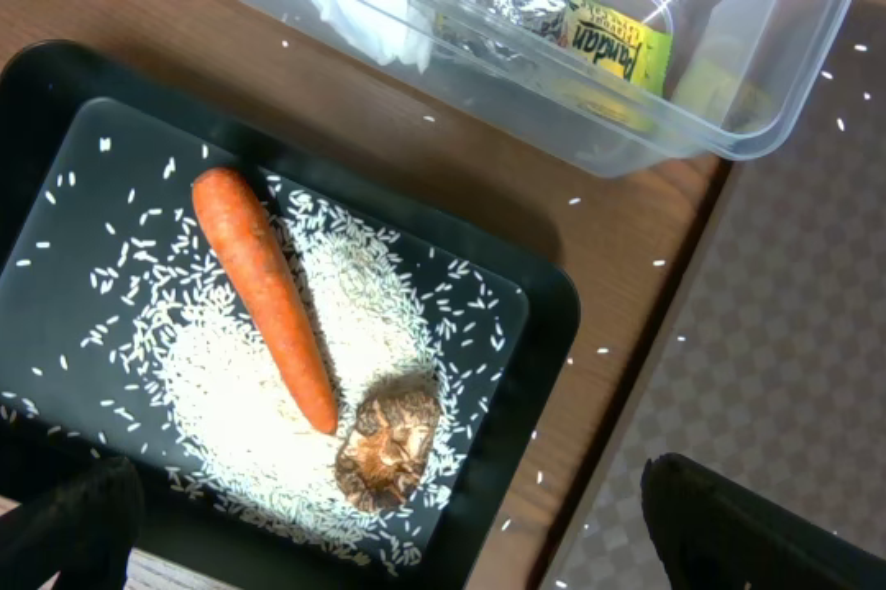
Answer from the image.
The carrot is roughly 24 millimetres across.
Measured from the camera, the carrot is 238 millimetres away.
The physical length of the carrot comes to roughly 132 millimetres.
